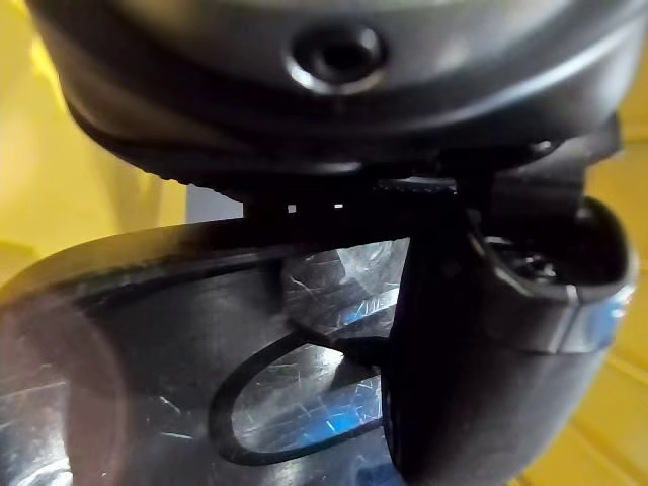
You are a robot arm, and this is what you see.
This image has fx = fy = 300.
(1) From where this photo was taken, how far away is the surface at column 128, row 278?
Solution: ~2.5 inches
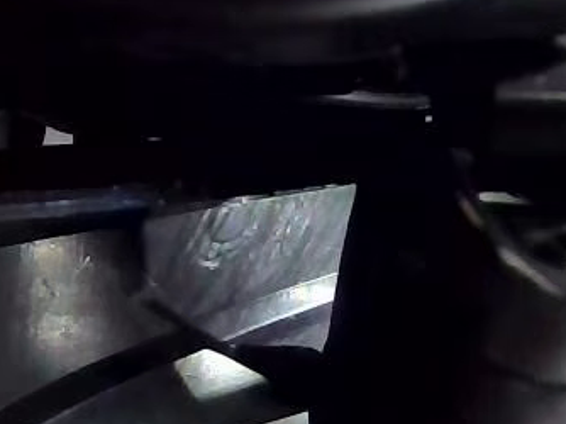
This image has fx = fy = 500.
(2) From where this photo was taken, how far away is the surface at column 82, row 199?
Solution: ~2.5 inches
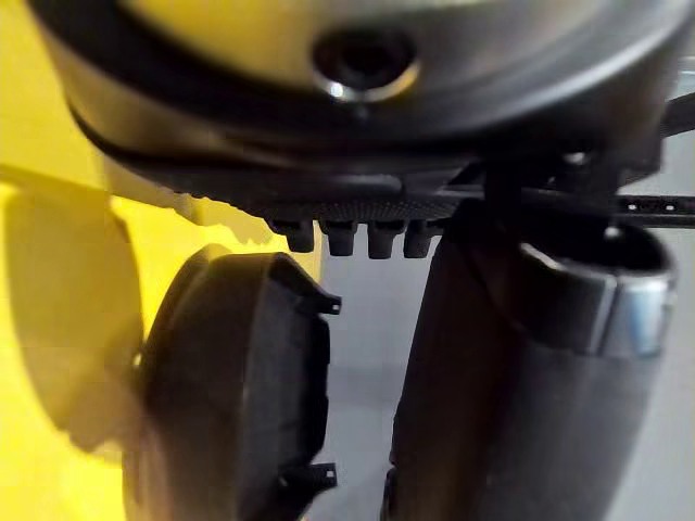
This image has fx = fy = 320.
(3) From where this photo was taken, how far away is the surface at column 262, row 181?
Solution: ~2.3 inches
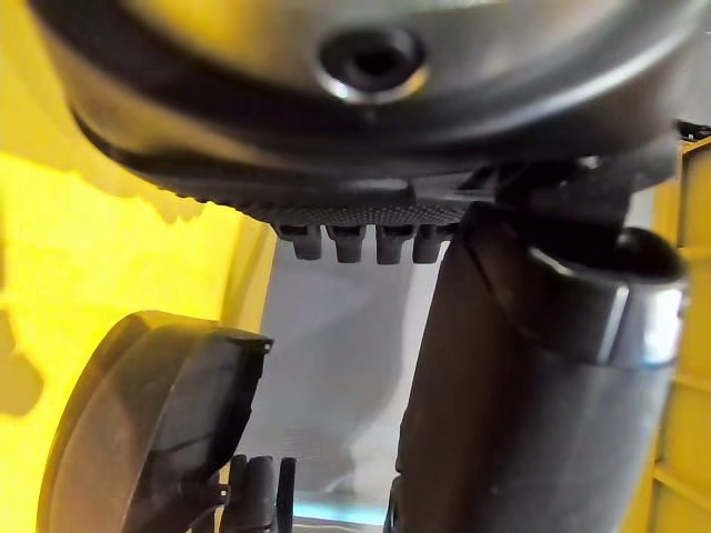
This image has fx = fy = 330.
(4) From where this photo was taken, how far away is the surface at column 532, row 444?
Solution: ~1.9 inches
